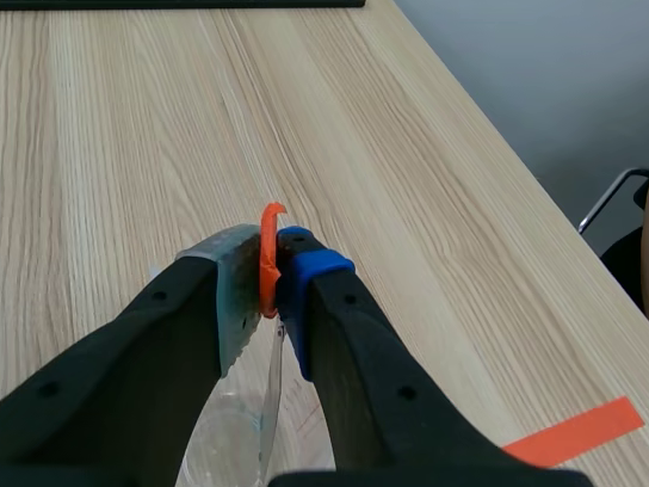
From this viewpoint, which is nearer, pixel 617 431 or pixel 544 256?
pixel 617 431

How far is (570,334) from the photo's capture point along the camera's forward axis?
1.126 ft

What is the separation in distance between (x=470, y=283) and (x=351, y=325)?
0.29m

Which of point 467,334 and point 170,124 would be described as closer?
point 467,334

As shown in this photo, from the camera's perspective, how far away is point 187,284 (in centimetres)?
9.1

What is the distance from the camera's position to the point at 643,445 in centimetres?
30.5

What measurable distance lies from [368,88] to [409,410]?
1.452 feet

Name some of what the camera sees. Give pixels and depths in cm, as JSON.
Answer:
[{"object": "handle", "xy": [269, 270], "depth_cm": 11.8}]

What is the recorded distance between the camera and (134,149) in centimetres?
36.8

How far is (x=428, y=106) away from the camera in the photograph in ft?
1.54

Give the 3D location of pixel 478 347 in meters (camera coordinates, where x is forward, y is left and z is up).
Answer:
(0.324, -0.106, -0.072)

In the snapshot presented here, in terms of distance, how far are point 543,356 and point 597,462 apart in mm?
70

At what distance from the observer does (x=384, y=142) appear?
426 millimetres

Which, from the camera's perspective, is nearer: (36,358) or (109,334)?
(109,334)

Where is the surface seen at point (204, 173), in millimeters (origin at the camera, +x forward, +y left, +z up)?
(368, 95, 55)

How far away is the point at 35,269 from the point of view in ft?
0.97

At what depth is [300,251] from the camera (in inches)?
4.37

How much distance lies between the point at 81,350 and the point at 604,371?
1.177ft
